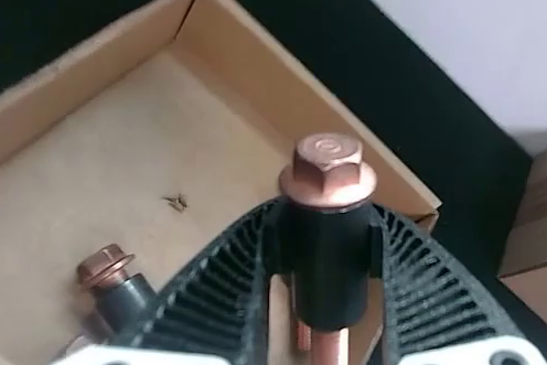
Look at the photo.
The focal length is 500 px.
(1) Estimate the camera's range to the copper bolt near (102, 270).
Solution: 20.0 cm
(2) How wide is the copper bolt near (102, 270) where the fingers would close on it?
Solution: 1.6 cm
